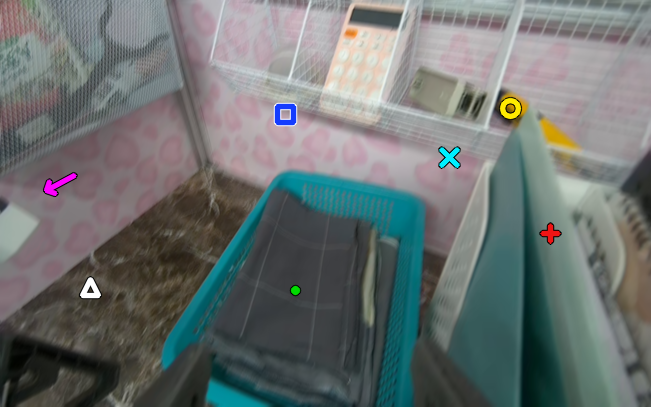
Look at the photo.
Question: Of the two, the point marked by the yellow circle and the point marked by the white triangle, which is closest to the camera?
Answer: The point marked by the yellow circle.

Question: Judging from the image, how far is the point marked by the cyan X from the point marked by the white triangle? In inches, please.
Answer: 25.2 in.

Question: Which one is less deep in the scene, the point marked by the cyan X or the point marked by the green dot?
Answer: The point marked by the green dot.

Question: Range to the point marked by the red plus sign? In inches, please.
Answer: 6.1 in.

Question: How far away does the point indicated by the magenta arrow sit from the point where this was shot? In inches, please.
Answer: 19.5 in.

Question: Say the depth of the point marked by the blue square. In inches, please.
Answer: 23.5 in.

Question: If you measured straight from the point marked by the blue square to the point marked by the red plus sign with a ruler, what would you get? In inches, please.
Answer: 20.3 in.

